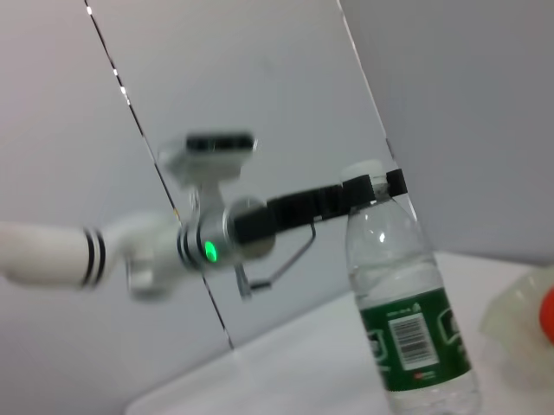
Operator: From where the camera stands, is point column 485, row 360 or point column 67, row 68 closer?
Robot: point column 485, row 360
Operator: At which pixel can you see the bottle, and how far away, in centimeters?
Robot: column 410, row 319, 38 cm
